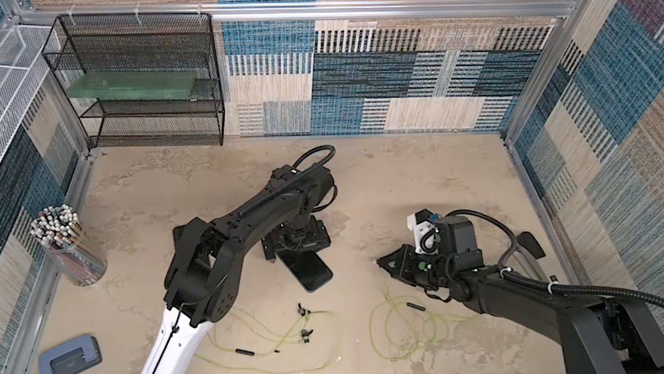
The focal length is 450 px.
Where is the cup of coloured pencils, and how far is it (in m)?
(82, 261), 0.912 m
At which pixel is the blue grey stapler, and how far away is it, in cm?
(79, 353), 84.8 cm
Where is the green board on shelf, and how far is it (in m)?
(100, 84), 0.996 m
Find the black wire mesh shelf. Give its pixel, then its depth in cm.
(143, 77), 110.2 cm
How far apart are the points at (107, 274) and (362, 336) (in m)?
0.560
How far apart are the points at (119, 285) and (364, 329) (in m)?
0.528
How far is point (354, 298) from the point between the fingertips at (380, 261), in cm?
9.2
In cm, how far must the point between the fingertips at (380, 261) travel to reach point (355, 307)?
10.7
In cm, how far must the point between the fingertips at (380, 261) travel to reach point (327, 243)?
11.5
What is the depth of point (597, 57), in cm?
92.5
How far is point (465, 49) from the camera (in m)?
1.076
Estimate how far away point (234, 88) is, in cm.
115.0
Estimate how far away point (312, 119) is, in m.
1.233
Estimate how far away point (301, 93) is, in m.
1.168
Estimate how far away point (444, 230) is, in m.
0.760
